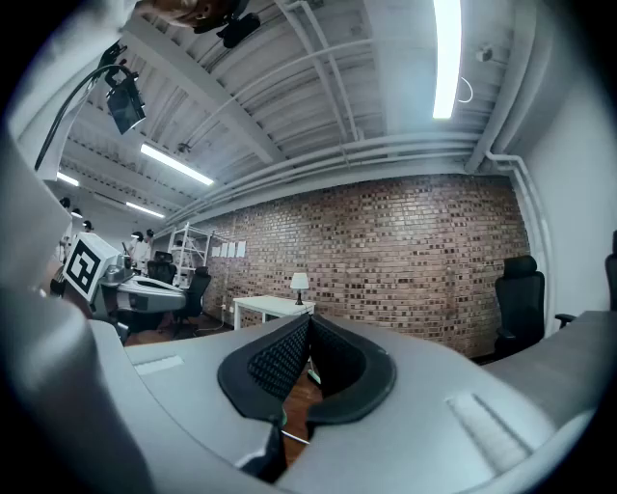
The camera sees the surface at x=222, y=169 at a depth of 253 cm.
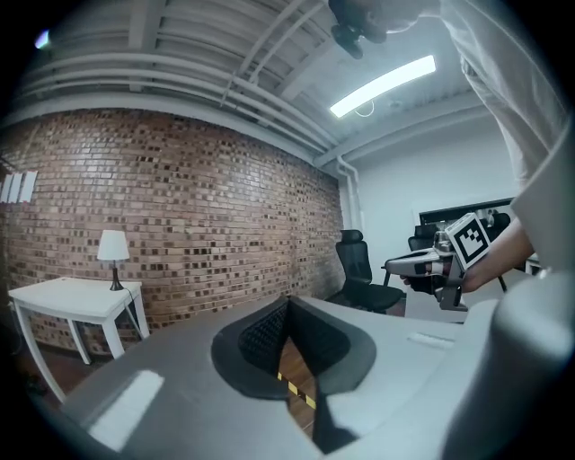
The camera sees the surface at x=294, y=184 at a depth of 191 cm.
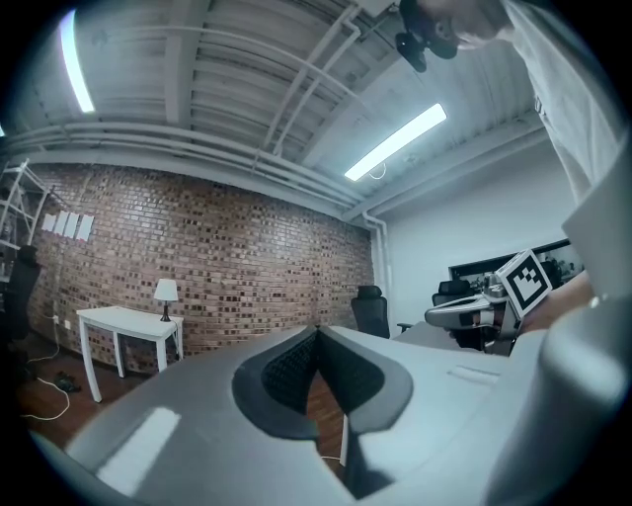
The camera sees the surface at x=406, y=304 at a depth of 223 cm.
